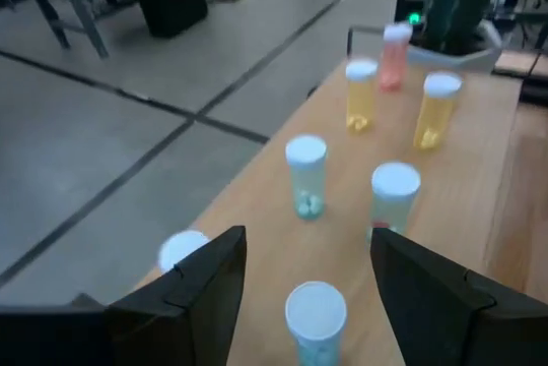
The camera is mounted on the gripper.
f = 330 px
What is the current distance between the fingertips and the white-capped blue bottle located at 315,320?
6.0 centimeters
